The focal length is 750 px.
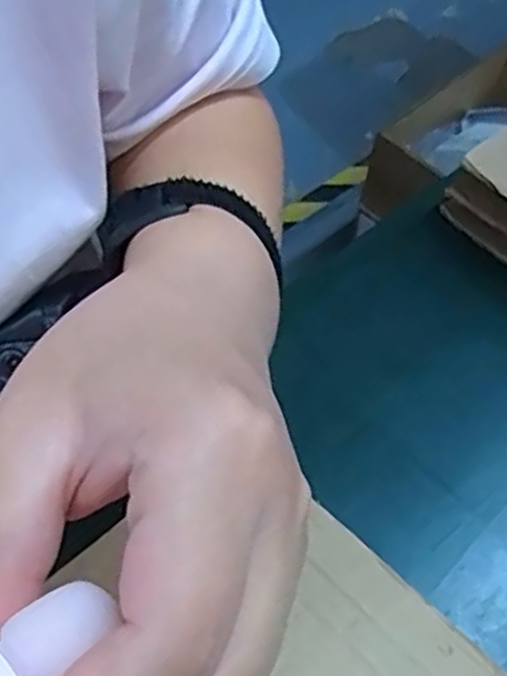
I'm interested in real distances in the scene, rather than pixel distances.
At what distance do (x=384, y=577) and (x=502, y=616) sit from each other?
0.189 feet

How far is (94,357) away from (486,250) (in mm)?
300

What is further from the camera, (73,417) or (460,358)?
(460,358)

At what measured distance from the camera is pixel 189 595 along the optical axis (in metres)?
0.126

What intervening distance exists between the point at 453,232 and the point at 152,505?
330 millimetres

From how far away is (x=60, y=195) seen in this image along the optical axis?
0.239 metres

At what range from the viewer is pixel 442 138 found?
106.8cm

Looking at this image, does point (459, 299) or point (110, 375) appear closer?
point (110, 375)

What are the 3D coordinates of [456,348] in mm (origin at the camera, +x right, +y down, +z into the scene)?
(104, 5, 376)

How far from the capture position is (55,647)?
136 millimetres

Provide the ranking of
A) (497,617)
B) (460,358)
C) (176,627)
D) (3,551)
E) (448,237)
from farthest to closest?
(448,237)
(460,358)
(497,617)
(3,551)
(176,627)

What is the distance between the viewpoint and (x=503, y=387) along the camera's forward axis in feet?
1.177

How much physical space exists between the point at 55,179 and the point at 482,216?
0.249 metres

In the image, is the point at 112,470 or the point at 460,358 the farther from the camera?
the point at 460,358

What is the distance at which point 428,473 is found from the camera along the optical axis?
32.6 centimetres

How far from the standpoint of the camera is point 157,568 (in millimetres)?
128

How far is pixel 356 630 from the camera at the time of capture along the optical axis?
0.845 feet

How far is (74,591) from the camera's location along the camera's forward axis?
143 millimetres

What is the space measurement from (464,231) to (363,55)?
1.469 m

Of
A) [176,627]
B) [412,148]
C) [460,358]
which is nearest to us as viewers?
[176,627]

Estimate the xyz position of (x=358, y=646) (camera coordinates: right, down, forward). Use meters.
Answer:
(0.037, 0.110, 0.255)

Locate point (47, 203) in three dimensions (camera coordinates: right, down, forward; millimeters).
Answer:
(-62, -40, 237)

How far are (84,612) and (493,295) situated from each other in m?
0.315
